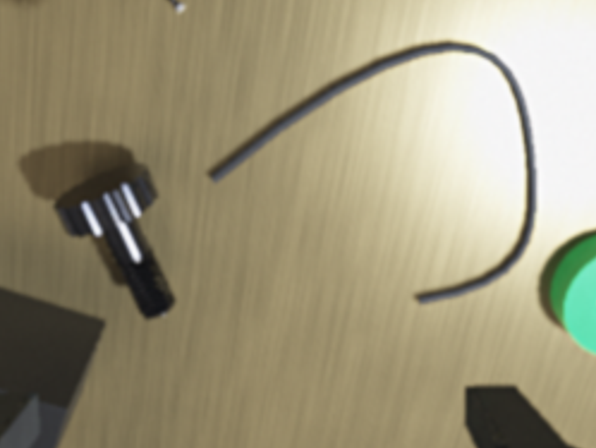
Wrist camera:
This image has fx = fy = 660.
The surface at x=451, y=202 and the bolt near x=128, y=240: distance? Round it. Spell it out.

Seven inches

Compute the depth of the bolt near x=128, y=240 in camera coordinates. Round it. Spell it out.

Thirteen inches

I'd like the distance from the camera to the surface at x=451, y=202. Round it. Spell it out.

Fourteen inches

